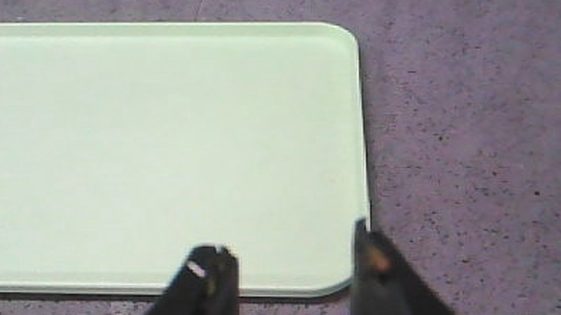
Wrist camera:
the rectangular light green tray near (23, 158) forward separation from the gripper tips along the tool axis - 12.2 in
the rectangular light green tray lateral offset from jaws - 6.6 in left
